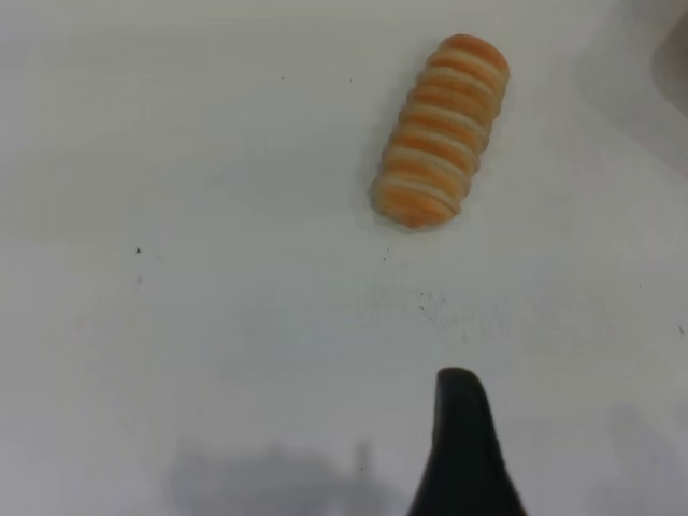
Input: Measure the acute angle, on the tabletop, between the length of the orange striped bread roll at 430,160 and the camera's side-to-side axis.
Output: 67°
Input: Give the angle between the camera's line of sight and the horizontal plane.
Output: 72°
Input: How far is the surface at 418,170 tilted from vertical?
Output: 77°
